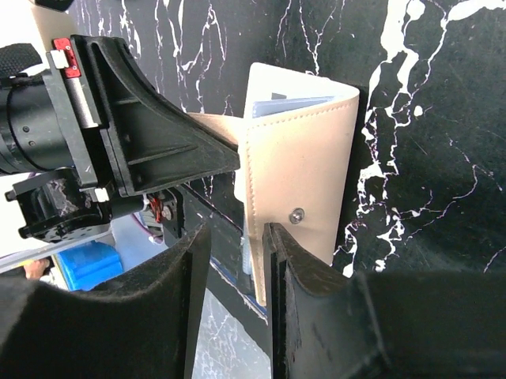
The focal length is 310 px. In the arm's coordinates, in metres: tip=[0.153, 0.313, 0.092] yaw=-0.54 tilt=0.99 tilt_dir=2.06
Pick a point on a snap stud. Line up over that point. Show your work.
Snap stud: pixel (296, 215)
Going straight down, the gripper lands at: (245, 223)
Offset right in the image ≈ 0.007 m
Offset up in the image ≈ -0.002 m
Image right, in the arm's axes = (cos(yaw), sin(yaw)) = (cos(-0.54), sin(-0.54)) = (0.858, -0.514)
Image up, in the arm's axes = (-sin(yaw), cos(yaw)) = (0.514, 0.858)
Move = offset right × image right + offset up × image up = 0.007 × (0.858, -0.514) + (-0.002) × (0.514, 0.858) = (0.005, -0.005) m
Target = tip + move = (0.153, 0.313) + (0.005, -0.005) = (0.158, 0.308) m
Length of the move = √(0.005² + (-0.005)²) = 0.007 m
Lined up already (within 0.02 m)? 0.007 < 0.02, so yes
